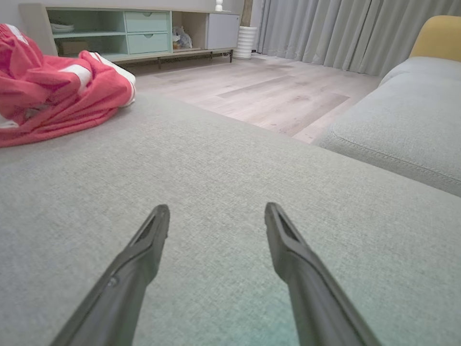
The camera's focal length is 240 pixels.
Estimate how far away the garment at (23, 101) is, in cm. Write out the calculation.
True span ≈ 12.1 cm
Opposite edges: (22, 144), (25, 36)
Apparent span = √((25 − 22)² + (144 − 36)²) = 108 px
Depth = focal length × true span ÷ apparent span = 240 × 12.1 ÷ 108 = 26.9 cm
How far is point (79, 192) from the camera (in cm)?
20.5
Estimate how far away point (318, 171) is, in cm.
25.4
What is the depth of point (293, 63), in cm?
310.1
